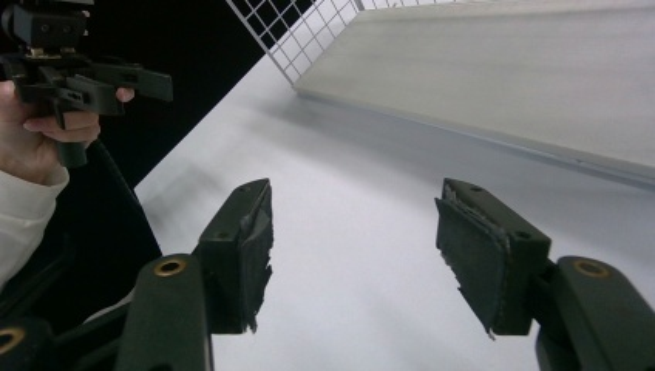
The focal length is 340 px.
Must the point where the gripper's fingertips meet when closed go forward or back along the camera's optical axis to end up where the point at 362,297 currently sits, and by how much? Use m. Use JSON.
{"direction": "forward", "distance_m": 0.125}

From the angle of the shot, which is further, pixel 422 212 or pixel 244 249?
pixel 422 212

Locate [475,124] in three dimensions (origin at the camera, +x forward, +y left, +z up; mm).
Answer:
(253, -113, 47)

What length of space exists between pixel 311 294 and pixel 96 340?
0.681ft

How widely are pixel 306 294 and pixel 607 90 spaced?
0.25 metres

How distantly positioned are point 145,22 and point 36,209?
748 mm

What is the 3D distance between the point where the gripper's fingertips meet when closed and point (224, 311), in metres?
0.05

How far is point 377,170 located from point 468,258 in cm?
21.6

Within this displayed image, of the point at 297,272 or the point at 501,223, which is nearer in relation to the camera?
the point at 501,223

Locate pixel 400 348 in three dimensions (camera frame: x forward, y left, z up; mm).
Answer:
(204, -46, -99)

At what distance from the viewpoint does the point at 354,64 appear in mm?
393

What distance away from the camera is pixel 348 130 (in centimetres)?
35.4

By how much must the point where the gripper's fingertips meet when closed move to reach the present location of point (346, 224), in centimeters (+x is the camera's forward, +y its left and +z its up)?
(17.0, -0.8, -2.4)

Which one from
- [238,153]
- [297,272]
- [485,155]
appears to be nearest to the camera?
[485,155]

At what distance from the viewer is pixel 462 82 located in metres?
0.28

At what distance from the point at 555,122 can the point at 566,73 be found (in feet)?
0.15

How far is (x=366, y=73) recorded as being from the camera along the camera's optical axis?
369mm

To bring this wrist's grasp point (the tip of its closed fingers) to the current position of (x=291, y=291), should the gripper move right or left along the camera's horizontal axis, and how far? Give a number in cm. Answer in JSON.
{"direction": "left", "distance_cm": 3.7}

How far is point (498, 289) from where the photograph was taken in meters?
0.07

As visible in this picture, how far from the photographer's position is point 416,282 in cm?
22.3

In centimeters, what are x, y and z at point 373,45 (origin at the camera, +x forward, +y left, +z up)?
(39.7, -5.6, 16.7)

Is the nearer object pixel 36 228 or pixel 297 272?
pixel 297 272

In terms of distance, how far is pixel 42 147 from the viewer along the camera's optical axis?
34.9cm

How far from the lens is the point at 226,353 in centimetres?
27.2

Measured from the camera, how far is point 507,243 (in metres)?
0.07

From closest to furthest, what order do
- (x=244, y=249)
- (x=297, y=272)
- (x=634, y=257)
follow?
(x=244, y=249) → (x=634, y=257) → (x=297, y=272)

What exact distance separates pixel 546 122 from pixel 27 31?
416 mm
